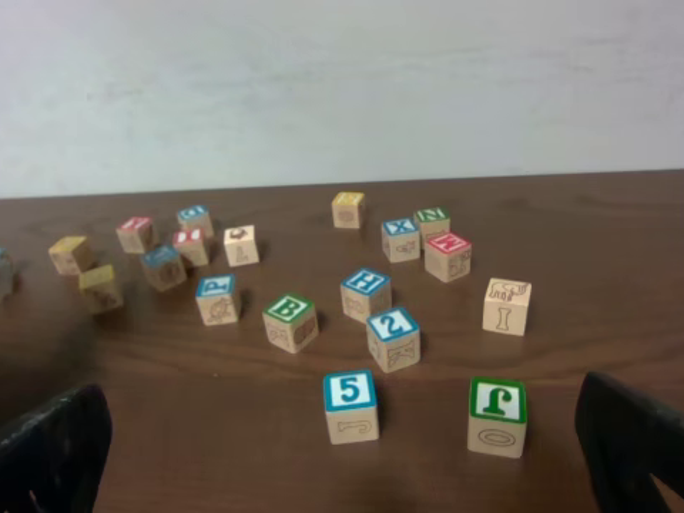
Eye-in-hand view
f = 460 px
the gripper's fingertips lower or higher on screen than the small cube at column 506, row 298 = Lower.
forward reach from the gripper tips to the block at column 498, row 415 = 0.120 m.
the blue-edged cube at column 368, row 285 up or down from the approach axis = Down.
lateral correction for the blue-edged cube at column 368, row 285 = Right by 0.026 m.
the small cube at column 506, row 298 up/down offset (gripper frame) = Down by 0.096 m.
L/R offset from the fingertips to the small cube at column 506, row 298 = Right by 0.123 m.
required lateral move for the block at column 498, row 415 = Right.
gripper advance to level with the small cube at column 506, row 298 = 0.218 m.
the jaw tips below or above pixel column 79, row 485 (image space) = Above.
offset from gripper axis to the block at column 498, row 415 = Right by 0.088 m, down by 0.113 m.
